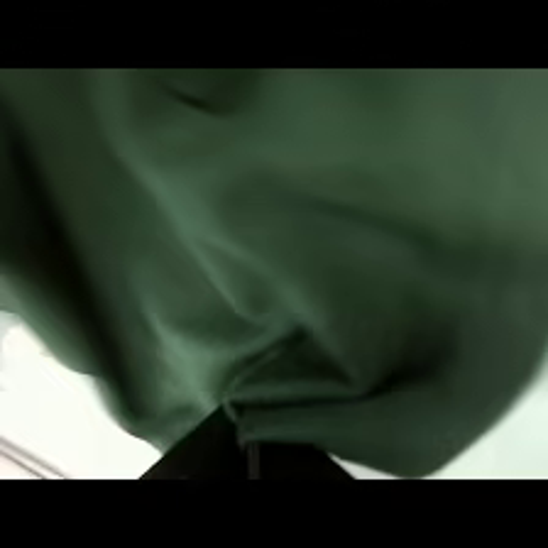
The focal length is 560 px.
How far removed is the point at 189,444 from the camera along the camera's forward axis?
152 millimetres
